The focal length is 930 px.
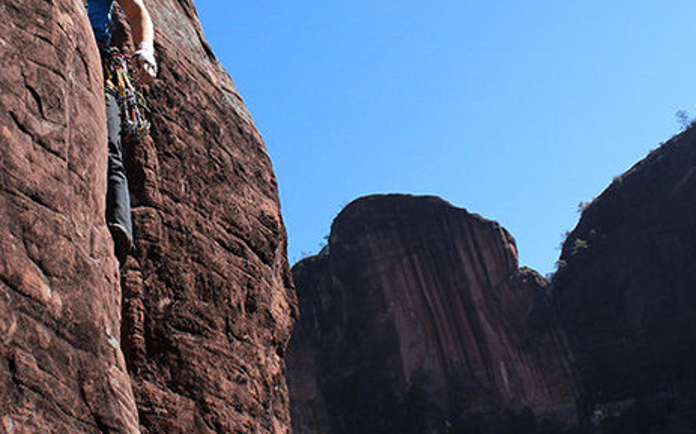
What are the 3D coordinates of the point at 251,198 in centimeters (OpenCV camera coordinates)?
(-68, -13, 649)

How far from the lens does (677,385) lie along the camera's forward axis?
2297 inches

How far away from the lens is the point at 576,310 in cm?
6125

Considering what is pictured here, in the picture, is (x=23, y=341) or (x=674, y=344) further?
(x=674, y=344)

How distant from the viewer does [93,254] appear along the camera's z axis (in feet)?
12.3

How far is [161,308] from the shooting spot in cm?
531

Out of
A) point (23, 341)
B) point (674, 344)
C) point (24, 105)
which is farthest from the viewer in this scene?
point (674, 344)

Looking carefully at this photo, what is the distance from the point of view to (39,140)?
3.70 meters

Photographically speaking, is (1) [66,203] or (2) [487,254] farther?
(2) [487,254]

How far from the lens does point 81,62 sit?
4281mm

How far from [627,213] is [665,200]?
2901 mm

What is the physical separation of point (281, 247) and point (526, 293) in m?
55.9

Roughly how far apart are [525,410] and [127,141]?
2220 inches

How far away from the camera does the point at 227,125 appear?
6642mm

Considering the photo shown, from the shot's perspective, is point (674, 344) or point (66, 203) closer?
point (66, 203)

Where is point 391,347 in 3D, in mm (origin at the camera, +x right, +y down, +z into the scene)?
(2712, 8320, 60212)

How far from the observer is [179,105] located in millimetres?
6205

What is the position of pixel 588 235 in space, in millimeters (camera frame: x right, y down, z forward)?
(16756, 1205, 66841)

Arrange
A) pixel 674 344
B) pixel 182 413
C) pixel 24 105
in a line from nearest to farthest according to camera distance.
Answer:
pixel 24 105, pixel 182 413, pixel 674 344

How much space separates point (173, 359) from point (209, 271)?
0.71 metres

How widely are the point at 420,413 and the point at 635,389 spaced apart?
13.2 metres

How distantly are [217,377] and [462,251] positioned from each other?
55541 mm

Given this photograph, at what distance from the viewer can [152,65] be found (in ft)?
16.7
